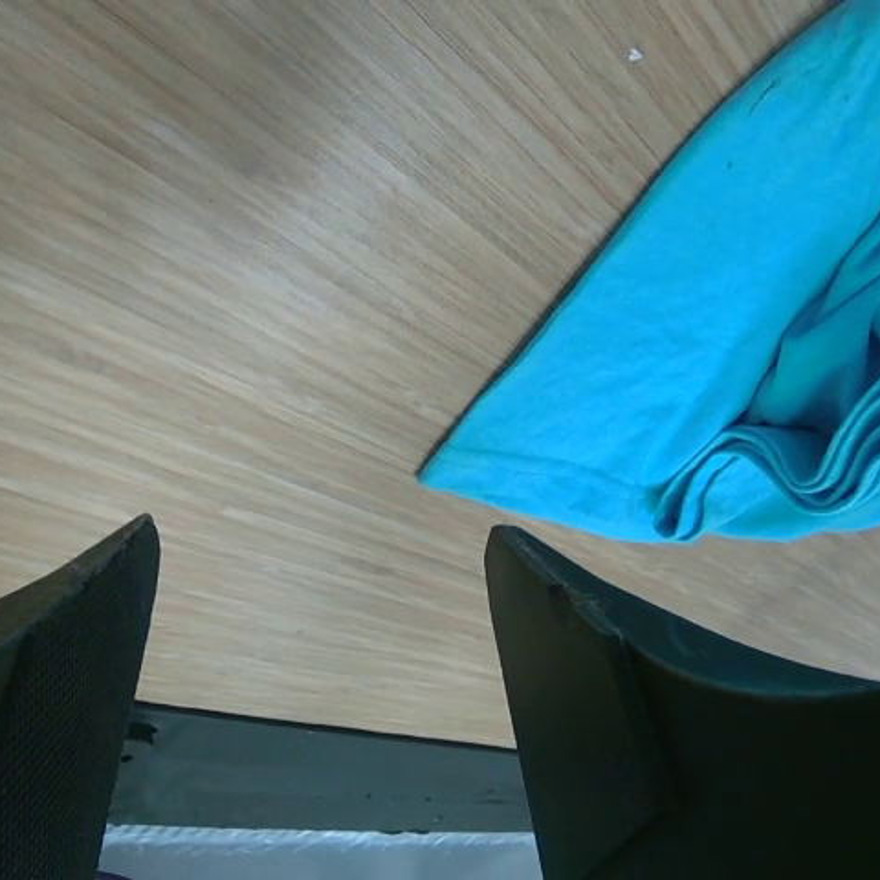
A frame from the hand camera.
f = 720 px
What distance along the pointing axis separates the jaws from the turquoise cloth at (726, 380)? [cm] 10.7 cm
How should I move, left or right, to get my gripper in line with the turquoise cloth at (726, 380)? right
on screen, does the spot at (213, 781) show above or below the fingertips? below
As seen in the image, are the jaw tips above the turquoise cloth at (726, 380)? no
